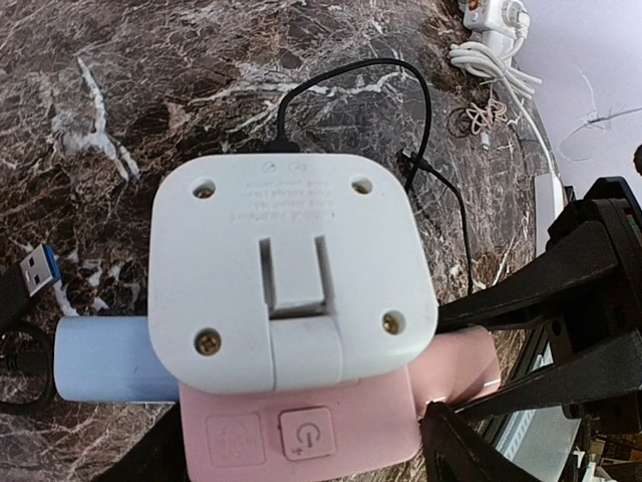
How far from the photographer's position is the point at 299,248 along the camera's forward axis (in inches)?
2.98

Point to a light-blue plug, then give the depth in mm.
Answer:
(100, 356), 72 mm

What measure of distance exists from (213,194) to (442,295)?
0.739ft

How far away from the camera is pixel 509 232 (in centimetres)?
34.4

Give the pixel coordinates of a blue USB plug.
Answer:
(35, 266)

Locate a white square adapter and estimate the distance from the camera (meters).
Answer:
[291, 281], 0.072 meters

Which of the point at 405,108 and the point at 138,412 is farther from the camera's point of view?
the point at 405,108

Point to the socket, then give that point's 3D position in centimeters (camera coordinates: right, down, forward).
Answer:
(486,16), at (21.0, -27.3, 31.8)

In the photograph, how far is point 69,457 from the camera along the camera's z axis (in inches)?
4.17

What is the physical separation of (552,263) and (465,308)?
0.035m

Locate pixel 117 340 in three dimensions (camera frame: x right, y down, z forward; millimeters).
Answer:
(-49, 25, 75)

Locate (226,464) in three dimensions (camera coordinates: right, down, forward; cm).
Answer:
(-1.9, 5.0, 6.5)

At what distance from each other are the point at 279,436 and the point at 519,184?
42.7cm

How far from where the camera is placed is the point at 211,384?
0.204 feet

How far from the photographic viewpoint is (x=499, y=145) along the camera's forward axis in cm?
35.7

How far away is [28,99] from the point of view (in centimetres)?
11.1

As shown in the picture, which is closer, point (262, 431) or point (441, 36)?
point (262, 431)

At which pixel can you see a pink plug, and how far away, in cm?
[466,364], 10.1 cm

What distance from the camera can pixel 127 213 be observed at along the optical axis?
0.137 metres

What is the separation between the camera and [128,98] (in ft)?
0.458

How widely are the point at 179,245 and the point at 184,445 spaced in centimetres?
4.9

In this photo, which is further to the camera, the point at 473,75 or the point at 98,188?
the point at 473,75
